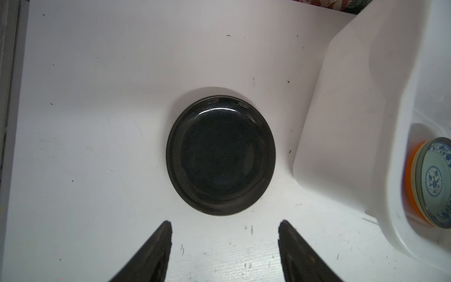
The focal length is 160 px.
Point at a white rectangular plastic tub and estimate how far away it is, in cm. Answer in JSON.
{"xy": [407, 106], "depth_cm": 11.5}
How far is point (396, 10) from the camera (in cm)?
15.5
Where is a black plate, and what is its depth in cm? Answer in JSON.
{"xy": [221, 148], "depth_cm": 22.5}
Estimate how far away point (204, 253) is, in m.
0.213
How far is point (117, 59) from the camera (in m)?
0.211
